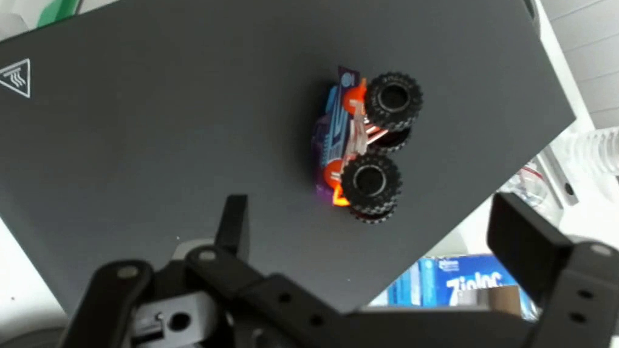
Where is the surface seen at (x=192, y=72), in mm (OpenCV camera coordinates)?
(-56, -49, 210)

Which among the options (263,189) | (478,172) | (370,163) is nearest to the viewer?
(370,163)

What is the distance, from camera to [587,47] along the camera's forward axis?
598mm

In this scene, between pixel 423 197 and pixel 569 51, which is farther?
pixel 569 51

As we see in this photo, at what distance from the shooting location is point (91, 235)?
188 mm

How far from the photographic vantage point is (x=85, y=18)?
0.19 metres

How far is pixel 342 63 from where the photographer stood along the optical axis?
0.25 m

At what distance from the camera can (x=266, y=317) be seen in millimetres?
87

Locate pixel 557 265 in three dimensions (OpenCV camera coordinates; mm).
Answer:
(68, 25, 126)

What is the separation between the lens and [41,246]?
18.0cm

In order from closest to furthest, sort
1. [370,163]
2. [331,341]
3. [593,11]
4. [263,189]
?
[331,341], [370,163], [263,189], [593,11]

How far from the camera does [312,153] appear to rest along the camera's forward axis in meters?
0.24

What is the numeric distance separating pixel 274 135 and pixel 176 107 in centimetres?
5.1

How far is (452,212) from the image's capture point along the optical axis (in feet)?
0.92

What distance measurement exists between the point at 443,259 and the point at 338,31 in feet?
0.88

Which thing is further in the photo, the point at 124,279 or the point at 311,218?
the point at 311,218

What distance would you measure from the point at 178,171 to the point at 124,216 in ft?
0.10

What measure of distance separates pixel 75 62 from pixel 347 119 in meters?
0.12

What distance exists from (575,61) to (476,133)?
0.43m

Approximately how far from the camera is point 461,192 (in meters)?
0.29

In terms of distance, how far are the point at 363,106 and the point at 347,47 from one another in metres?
0.06

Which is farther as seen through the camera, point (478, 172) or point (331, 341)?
point (478, 172)

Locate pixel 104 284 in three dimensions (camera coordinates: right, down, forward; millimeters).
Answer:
(-47, 26, 101)
